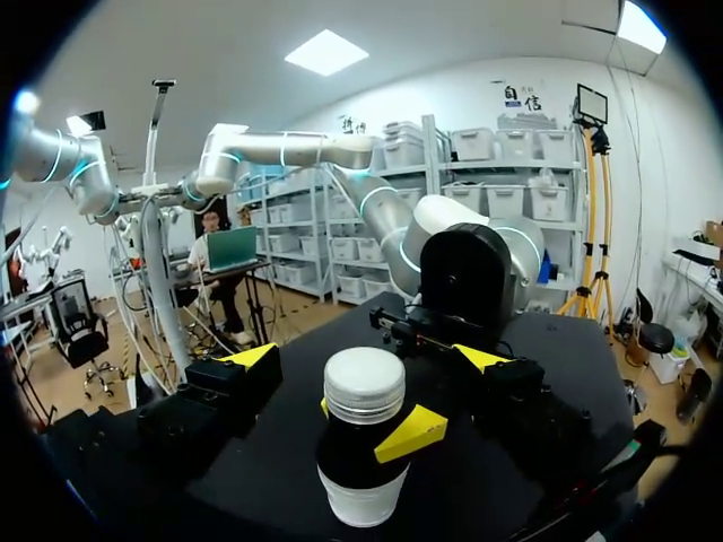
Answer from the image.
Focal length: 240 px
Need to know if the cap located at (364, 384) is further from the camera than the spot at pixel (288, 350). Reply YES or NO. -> NO
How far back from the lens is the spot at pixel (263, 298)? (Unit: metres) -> 2.784 metres
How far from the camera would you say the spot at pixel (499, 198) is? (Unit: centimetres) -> 137.1 centimetres
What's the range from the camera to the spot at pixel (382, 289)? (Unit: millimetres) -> 2081 millimetres
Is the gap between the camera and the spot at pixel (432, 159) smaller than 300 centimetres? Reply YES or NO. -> YES
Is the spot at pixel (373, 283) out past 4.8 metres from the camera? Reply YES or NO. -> NO
